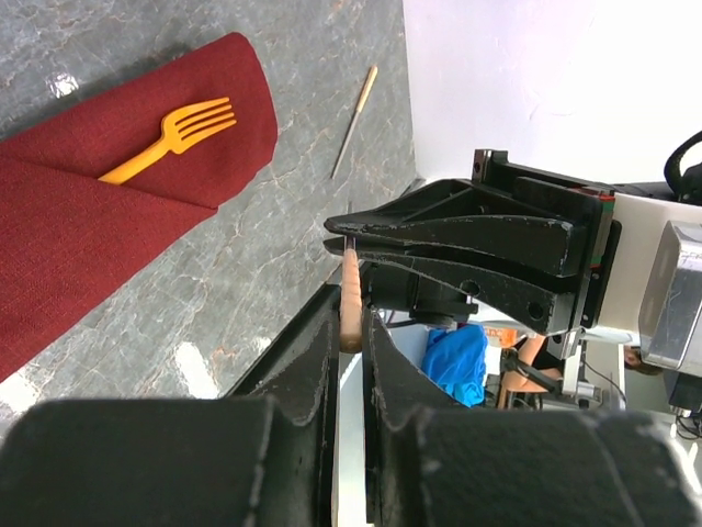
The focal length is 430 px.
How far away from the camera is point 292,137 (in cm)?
41.2

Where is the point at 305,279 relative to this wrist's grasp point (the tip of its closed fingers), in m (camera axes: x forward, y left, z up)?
(0.308, 0.053, 0.003)

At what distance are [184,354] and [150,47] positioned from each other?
0.206m

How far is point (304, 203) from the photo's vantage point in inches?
17.39

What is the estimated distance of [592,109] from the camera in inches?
25.81

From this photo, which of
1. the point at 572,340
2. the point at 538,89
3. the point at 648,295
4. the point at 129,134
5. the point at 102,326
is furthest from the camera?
the point at 538,89

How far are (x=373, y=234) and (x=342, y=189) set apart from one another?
1.009ft

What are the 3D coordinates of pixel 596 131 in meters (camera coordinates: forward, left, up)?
(0.670, -0.376, 0.211)

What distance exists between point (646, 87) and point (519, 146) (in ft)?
0.624

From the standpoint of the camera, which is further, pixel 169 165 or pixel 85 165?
pixel 169 165

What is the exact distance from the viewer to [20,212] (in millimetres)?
182

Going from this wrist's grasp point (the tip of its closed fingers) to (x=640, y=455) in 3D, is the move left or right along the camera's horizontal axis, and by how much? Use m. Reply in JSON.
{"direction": "right", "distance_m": 0.029}

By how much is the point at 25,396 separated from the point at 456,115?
2.285ft

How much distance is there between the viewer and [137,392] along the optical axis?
0.911 feet

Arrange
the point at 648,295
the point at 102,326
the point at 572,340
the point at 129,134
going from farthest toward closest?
the point at 102,326 > the point at 129,134 > the point at 572,340 > the point at 648,295

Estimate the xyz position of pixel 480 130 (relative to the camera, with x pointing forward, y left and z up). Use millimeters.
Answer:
(732, -211, 230)

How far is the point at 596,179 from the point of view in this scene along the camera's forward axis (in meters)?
0.709

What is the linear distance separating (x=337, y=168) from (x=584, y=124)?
43.3 cm

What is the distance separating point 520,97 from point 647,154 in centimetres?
21.5

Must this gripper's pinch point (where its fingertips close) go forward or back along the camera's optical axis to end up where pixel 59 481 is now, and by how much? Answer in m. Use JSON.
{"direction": "back", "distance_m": 0.109}

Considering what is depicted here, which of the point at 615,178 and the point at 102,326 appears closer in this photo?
the point at 102,326

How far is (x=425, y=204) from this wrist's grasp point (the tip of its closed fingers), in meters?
0.113

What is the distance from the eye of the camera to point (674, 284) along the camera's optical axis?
0.132m

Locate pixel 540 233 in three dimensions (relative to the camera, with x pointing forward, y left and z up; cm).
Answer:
(17.8, -7.6, 1.3)

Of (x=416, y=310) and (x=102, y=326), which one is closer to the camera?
(x=102, y=326)

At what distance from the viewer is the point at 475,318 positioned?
0.523 meters

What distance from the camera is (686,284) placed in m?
0.130
